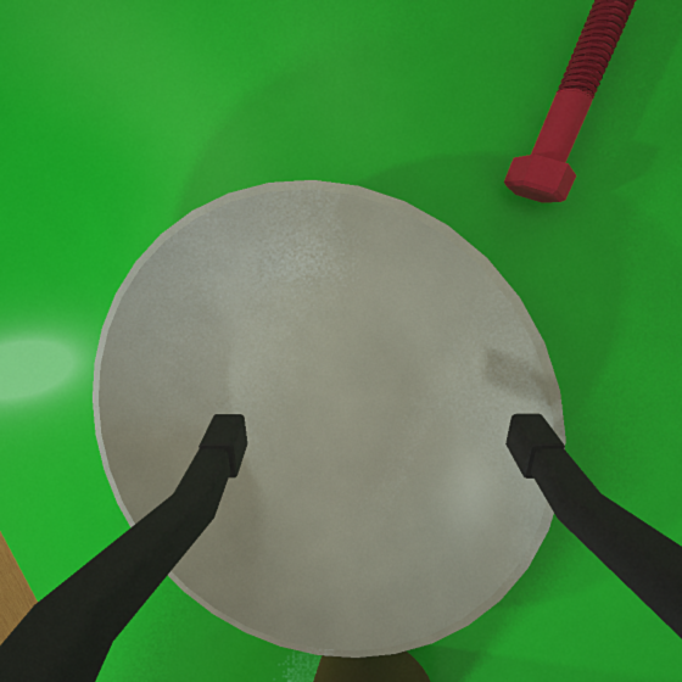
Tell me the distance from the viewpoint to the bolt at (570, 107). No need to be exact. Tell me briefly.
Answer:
It's 13 cm away.
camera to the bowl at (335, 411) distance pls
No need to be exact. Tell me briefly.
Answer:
About 18 cm from the camera.
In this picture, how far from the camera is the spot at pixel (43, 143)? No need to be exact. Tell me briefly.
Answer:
20 cm from the camera.
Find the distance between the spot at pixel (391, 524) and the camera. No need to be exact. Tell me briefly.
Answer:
Roughly 18 cm.
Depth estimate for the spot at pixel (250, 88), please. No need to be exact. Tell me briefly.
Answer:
That's 17 cm.
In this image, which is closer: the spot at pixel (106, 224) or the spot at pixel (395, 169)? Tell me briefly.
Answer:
The spot at pixel (395, 169) is closest.
